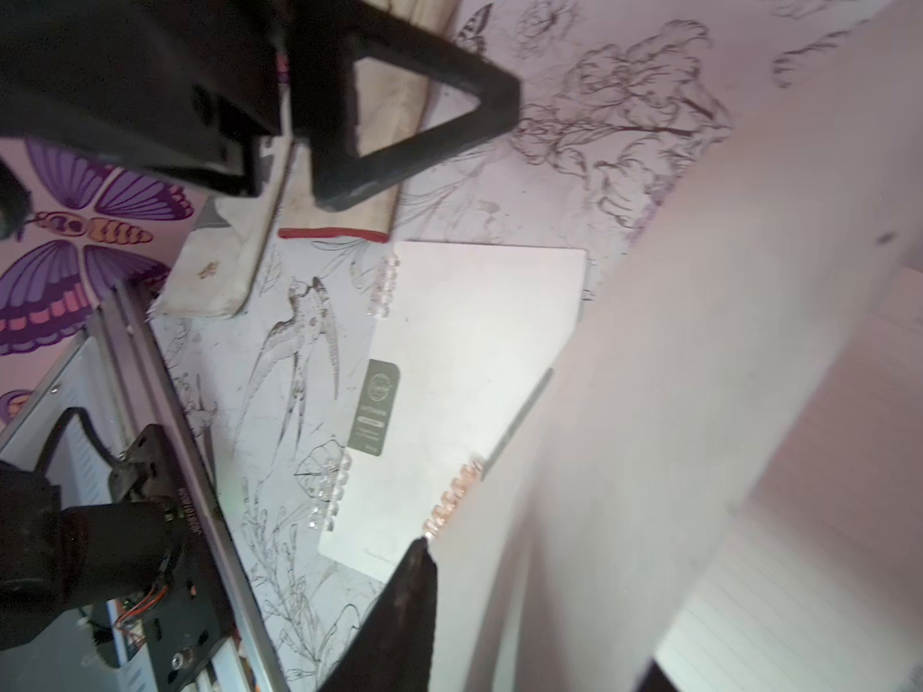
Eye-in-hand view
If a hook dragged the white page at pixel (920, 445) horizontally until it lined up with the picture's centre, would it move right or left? left
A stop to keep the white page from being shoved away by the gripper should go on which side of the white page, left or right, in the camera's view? right
